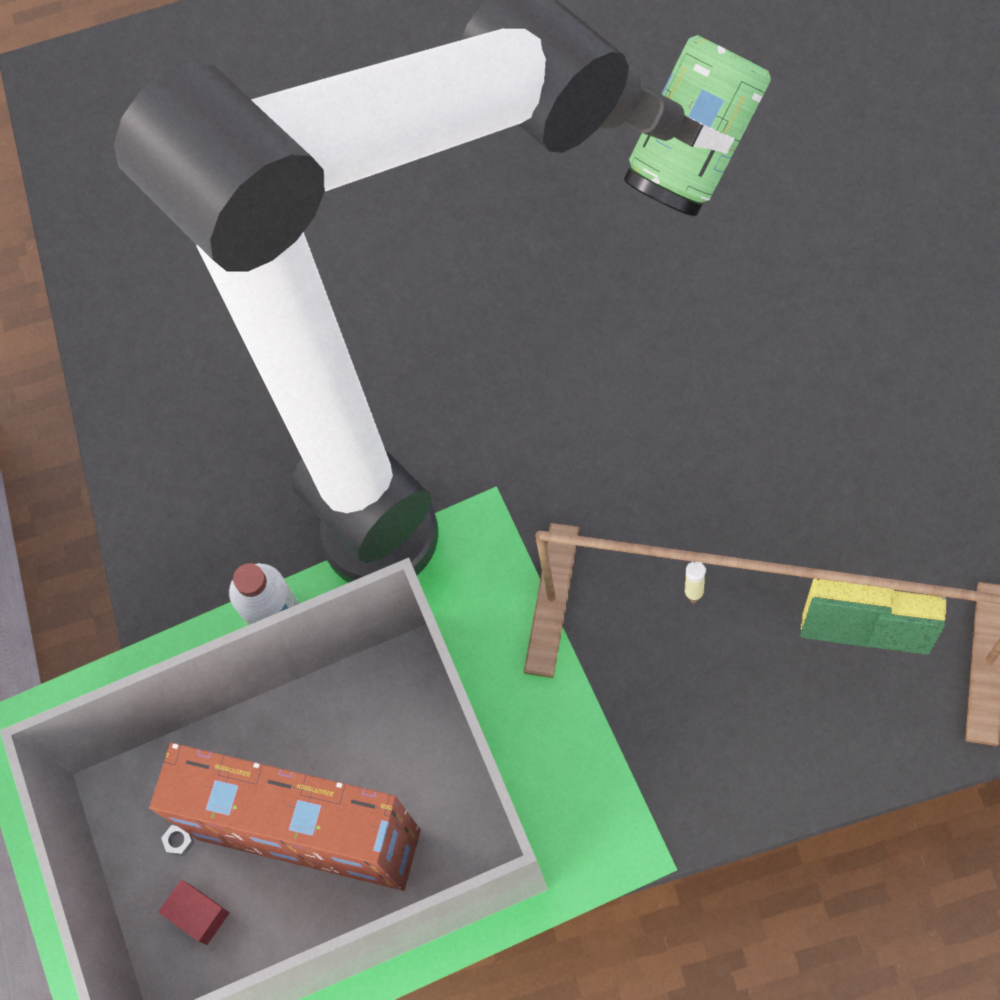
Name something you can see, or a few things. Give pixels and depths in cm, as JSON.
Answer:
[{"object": "jar", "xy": [710, 101], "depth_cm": 146.4}, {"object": "marker", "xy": [695, 581], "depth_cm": 144.0}]

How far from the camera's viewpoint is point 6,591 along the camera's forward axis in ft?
8.25

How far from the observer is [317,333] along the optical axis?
1207 millimetres

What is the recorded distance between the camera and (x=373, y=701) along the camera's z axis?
159.8 centimetres

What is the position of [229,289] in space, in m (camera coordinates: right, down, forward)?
(-0.190, -0.148, 1.125)

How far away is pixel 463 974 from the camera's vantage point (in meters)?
2.32

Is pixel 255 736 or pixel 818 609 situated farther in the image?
pixel 255 736

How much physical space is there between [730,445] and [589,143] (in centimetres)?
40.6

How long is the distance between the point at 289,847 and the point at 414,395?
52.6 cm

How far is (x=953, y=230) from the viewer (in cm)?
174.1

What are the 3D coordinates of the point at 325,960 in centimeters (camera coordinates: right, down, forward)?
(-15.0, 39.6, 137.7)

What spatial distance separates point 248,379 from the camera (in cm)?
174.9

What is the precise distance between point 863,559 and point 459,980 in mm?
1043

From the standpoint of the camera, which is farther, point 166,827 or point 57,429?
point 57,429

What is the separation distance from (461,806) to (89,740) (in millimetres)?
362

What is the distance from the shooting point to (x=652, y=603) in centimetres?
161.4

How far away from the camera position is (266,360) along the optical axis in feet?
4.02

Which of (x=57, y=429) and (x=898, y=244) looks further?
(x=57, y=429)
